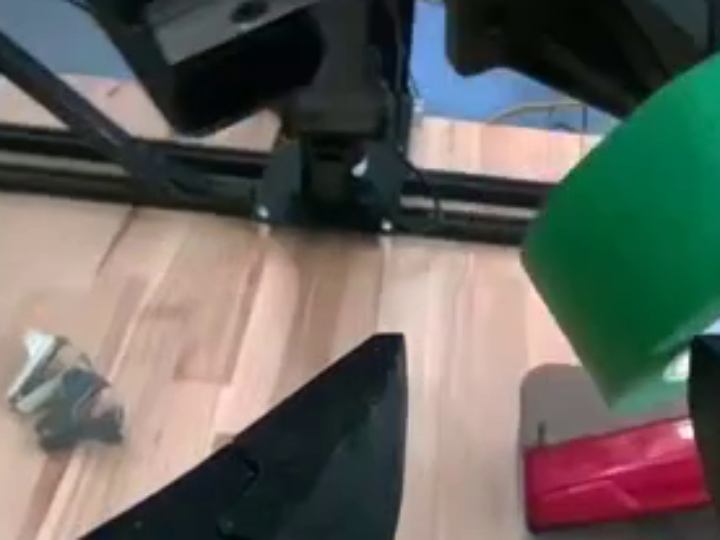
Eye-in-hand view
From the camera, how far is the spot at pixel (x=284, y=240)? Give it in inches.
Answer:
29.7
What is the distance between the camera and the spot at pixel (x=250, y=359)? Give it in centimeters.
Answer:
65.9
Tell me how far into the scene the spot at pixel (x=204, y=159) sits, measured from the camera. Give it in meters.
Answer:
0.802
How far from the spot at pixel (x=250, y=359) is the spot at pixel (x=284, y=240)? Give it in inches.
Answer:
5.3
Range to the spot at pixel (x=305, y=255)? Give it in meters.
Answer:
0.738
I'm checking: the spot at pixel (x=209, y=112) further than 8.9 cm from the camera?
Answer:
yes
